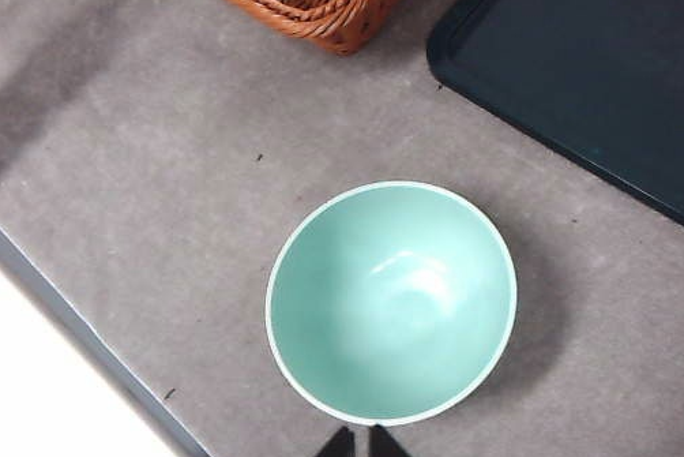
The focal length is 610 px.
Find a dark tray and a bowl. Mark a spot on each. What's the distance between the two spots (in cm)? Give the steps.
Dark tray: at (647, 97), depth ≈ 33.8 cm
Bowl: at (390, 303), depth ≈ 34.4 cm
Gap in the image plane ≈ 18.0 cm
Depth gap = 34.4 - 33.8 = 0.6 cm
Straight-line distance = √(gap in the image plane² + depth gap²) = √(18.0² + 0.6²) = 18.0 cm
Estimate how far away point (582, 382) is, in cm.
30.6
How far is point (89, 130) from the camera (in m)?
0.442
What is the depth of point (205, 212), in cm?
39.6
